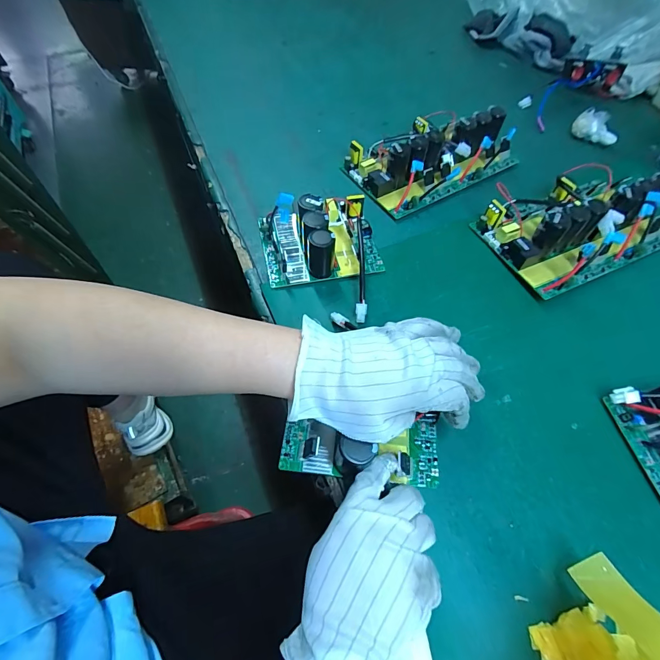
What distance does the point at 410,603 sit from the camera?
0.713 feet

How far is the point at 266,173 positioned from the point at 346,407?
0.420 metres

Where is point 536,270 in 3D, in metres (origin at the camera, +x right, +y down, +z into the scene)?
(0.249, -0.072, 0.434)

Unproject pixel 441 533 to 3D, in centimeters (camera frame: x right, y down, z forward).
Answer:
(9.1, 16.5, 29.2)

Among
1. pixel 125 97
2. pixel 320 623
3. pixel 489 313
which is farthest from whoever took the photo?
pixel 125 97

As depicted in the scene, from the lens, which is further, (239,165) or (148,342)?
(239,165)

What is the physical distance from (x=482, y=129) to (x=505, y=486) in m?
0.485

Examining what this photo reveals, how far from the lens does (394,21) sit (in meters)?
0.807

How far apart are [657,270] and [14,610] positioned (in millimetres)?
670

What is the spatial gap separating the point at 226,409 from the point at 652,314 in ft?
3.193

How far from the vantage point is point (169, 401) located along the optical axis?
104.3 cm

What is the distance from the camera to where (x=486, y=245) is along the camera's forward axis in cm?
45.5

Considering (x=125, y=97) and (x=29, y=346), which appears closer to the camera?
(x=29, y=346)

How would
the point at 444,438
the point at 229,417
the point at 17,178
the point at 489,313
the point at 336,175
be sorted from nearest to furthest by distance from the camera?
the point at 444,438
the point at 489,313
the point at 336,175
the point at 17,178
the point at 229,417

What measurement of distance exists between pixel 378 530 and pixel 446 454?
114mm

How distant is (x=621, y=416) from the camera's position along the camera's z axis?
13.37 inches

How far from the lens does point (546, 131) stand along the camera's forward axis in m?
0.607

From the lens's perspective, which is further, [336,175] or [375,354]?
[336,175]

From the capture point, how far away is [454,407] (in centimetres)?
26.1

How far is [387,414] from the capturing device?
24.7 centimetres

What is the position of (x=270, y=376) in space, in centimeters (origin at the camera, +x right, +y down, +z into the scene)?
(-4.1, 3.3, 24.9)

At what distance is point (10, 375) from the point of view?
22.5cm

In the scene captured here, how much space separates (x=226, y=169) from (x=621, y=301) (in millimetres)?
545
